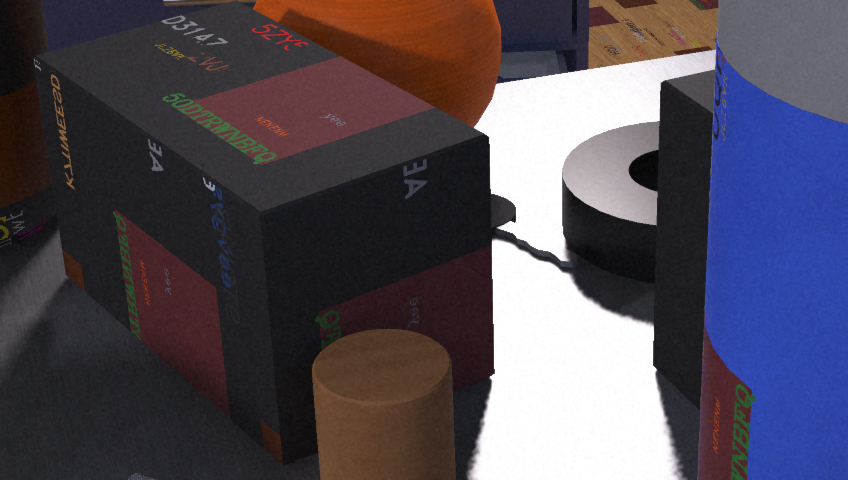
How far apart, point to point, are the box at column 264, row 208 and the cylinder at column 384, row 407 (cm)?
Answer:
5.3 cm
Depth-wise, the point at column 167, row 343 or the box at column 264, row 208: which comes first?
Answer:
the box at column 264, row 208
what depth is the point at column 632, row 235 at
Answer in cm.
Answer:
50.9 cm
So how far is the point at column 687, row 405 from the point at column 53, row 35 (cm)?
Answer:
141.6 cm
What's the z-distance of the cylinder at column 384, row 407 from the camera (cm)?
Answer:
40.6 cm
